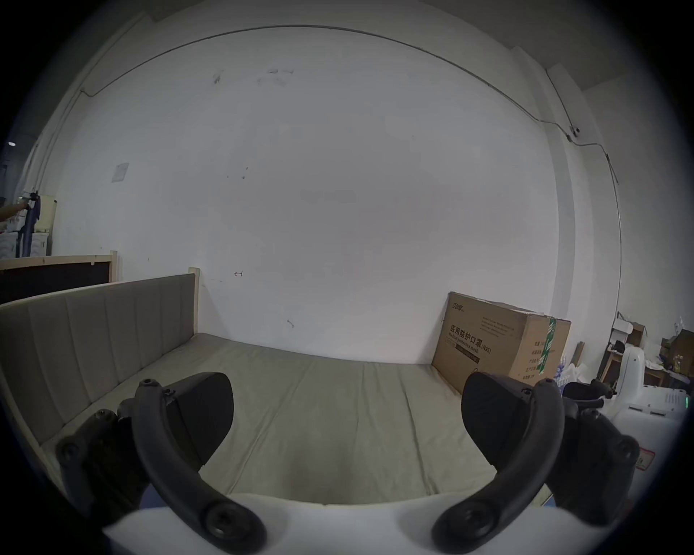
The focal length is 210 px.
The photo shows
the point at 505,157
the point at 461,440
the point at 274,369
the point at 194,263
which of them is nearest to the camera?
the point at 461,440

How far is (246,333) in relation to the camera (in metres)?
1.069

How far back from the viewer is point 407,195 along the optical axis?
109.6cm

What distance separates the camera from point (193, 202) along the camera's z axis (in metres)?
0.957

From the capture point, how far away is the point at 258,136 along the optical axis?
964 millimetres

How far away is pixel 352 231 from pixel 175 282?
95.2 cm

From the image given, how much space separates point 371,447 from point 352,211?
1059 millimetres

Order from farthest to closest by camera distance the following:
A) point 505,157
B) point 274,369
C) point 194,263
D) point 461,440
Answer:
point 505,157, point 194,263, point 274,369, point 461,440

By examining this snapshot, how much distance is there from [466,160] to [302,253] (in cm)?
126.5

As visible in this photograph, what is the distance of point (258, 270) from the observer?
1048 mm

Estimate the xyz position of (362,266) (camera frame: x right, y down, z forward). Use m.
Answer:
(0.079, -0.067, 1.107)

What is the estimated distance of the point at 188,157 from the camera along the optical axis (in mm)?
913

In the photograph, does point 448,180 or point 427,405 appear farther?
point 448,180

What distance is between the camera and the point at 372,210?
108.3cm

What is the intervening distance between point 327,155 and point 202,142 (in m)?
0.846

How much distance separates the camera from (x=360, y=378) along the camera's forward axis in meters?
0.936

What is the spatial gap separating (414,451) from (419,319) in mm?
797

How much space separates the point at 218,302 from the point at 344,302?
735 millimetres

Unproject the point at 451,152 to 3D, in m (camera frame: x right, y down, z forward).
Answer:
(0.697, -0.846, 1.098)

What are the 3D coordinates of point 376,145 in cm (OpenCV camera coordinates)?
(17.3, -78.7, 104.8)

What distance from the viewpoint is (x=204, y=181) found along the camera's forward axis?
3.125 feet

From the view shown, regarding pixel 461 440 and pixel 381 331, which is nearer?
pixel 461 440

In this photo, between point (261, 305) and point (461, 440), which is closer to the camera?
point (461, 440)
